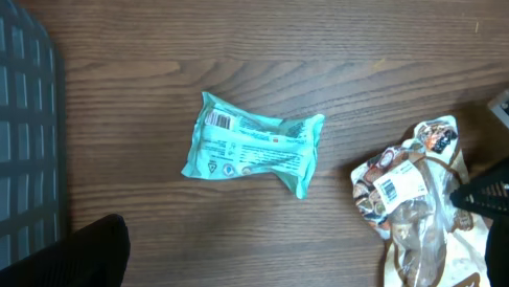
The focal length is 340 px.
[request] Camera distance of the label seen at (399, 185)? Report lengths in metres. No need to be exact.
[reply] 0.35 m
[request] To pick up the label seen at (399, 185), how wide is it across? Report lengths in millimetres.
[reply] 34 mm
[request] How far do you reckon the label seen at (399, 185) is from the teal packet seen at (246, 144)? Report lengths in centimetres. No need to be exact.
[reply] 16 cm
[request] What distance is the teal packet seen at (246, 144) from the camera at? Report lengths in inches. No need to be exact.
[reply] 13 in
